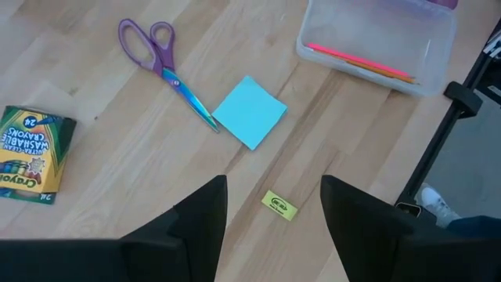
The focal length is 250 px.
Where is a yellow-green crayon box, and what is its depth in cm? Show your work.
Location: (35, 131)
Endpoints: (20, 199), (40, 112)
Size in pixels = √((40 - 20)² + (199 - 112)²) = 89 px
Physical size ≈ 11.2 cm
Distance = focal length × physical size / size in pixels = 250 × 11.2 / 89 = 31.5 cm
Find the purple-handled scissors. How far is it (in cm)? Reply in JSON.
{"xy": [160, 65], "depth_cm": 35.5}
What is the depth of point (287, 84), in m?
0.38
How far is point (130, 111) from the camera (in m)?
0.35
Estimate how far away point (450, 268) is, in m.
0.04
